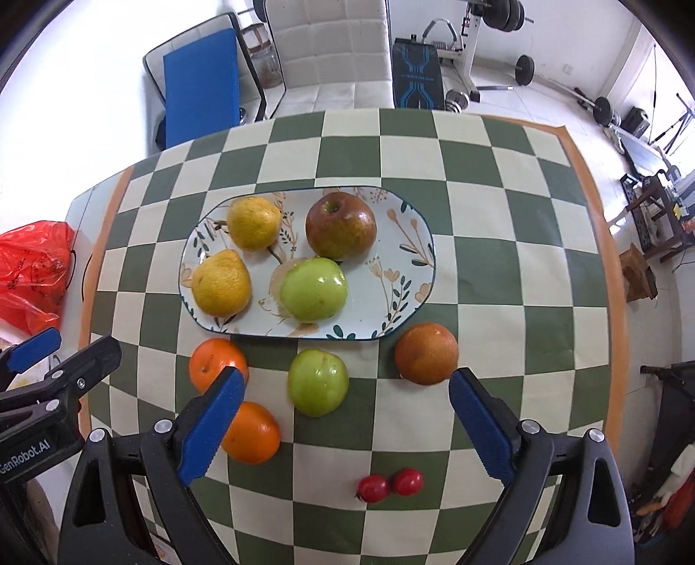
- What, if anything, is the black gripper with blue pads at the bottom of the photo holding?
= The gripper is open and does not appear to be holding anything.
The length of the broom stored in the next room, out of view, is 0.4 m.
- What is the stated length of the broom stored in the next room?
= The stated length of the broom is 0.4 m.
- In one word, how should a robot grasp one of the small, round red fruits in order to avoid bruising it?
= Gently
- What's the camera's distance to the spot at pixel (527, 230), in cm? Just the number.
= 26.2
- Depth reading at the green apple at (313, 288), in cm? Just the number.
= 21.2
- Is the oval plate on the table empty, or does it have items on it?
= The oval plate has several pieces of fruit on it.
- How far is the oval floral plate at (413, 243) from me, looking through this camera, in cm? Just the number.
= 25.6
